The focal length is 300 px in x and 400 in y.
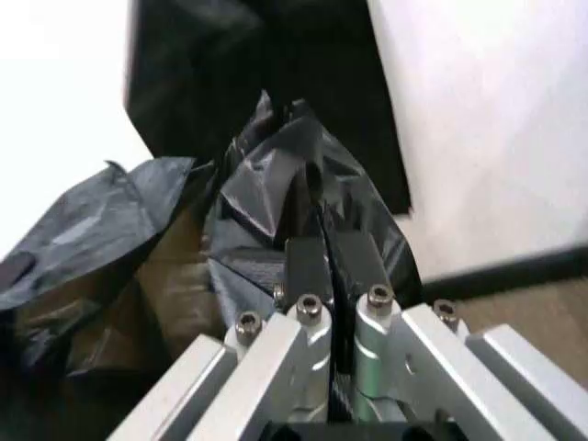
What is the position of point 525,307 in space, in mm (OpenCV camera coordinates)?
(361, 99, 454)

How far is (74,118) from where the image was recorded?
1.274ft

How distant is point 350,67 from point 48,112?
0.390 metres

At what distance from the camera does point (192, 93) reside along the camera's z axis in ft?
1.103

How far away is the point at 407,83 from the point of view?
1.012ft

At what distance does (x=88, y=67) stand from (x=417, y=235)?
1.448ft

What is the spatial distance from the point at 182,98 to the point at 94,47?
0.107m

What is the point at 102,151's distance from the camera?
407mm

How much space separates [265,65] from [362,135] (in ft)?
0.391

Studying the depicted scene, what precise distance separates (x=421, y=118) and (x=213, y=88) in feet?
0.749

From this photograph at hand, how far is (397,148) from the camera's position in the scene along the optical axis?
34.0 centimetres

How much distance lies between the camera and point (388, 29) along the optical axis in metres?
0.289

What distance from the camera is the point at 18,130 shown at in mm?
415

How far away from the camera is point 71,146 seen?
413mm

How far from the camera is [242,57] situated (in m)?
0.310

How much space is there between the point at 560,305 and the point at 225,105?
20.41 inches

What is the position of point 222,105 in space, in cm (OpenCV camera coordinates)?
(-7.7, -9.8, 33.9)

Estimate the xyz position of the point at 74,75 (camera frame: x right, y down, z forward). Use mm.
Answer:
(-260, -131, 358)
